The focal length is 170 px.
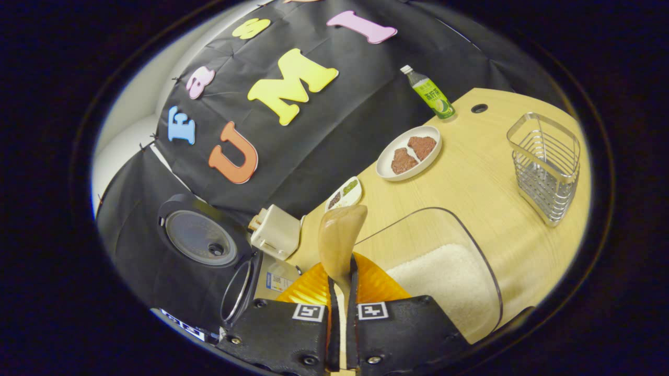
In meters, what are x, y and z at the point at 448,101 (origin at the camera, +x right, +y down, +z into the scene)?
(0.320, -0.292, 0.335)

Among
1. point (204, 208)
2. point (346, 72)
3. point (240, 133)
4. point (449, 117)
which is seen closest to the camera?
point (204, 208)

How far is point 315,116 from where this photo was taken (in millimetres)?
633

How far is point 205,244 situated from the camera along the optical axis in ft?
1.016

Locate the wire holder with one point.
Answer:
(546, 164)

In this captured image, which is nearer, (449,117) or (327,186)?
(449,117)

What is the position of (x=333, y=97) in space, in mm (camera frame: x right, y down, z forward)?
(-12, -428, 581)

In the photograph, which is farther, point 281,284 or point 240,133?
point 240,133

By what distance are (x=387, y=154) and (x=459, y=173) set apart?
0.272 m

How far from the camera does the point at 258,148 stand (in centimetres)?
71.8

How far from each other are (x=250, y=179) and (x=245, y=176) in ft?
0.127

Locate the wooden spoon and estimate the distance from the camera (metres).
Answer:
[338, 243], 0.097 metres

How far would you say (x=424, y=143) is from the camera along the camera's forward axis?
15.72 inches

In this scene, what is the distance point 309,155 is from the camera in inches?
28.37

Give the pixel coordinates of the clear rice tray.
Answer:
(473,245)

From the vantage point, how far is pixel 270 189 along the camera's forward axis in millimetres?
817

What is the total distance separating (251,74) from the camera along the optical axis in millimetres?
523

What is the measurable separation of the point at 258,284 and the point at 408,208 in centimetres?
32.4

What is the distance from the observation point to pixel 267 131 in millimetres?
680

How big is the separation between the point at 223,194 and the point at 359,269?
99.4cm
